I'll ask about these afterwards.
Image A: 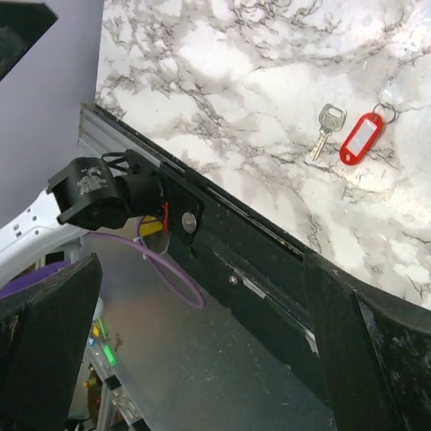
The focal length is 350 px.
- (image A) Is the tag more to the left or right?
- Right
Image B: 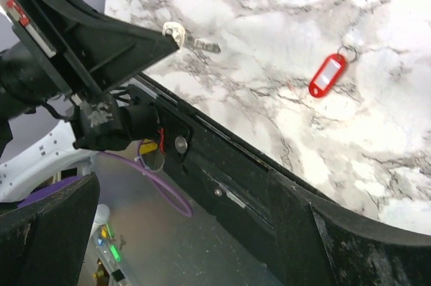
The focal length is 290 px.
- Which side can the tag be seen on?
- Right
